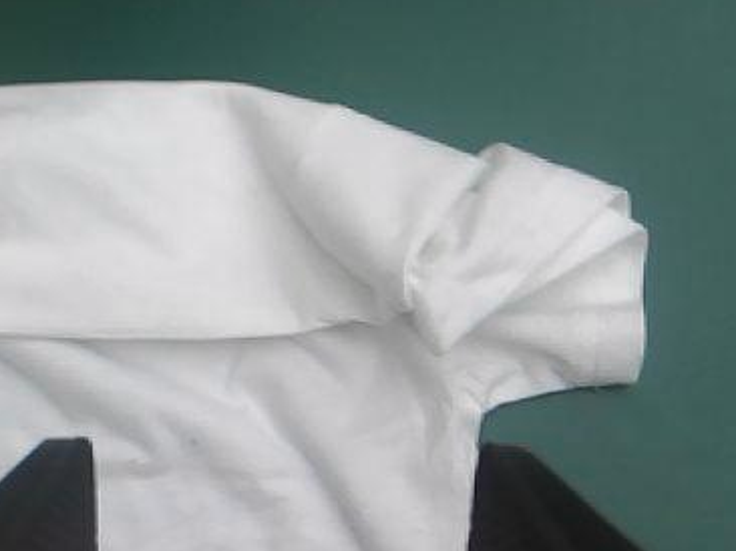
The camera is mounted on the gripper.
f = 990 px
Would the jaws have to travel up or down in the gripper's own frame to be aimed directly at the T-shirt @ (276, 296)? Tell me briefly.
It's down.
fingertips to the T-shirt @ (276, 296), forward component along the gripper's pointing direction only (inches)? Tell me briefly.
Around 9.8 inches to go.
